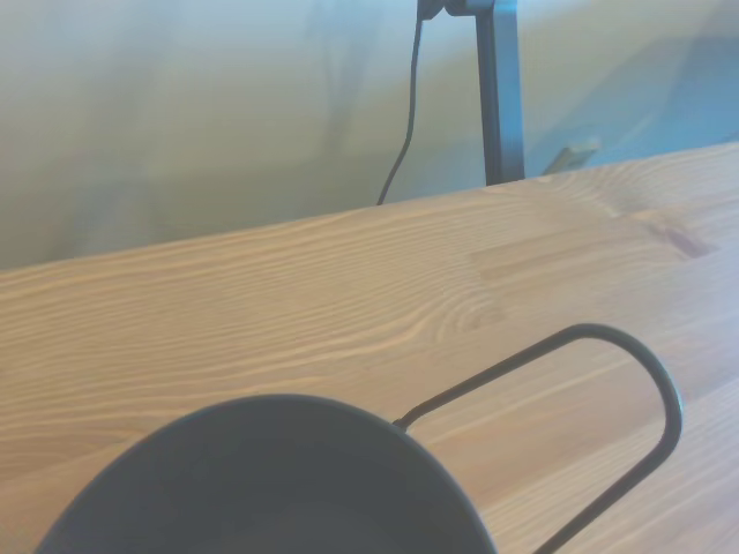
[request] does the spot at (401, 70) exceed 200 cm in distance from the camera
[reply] no
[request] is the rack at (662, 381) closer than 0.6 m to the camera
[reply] yes
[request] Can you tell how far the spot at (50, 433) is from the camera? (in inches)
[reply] 10.6 in
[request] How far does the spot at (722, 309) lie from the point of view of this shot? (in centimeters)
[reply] 46.3 cm
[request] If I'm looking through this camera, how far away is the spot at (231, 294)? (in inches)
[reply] 13.0 in
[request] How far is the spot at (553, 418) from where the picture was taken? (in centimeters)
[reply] 36.3 cm
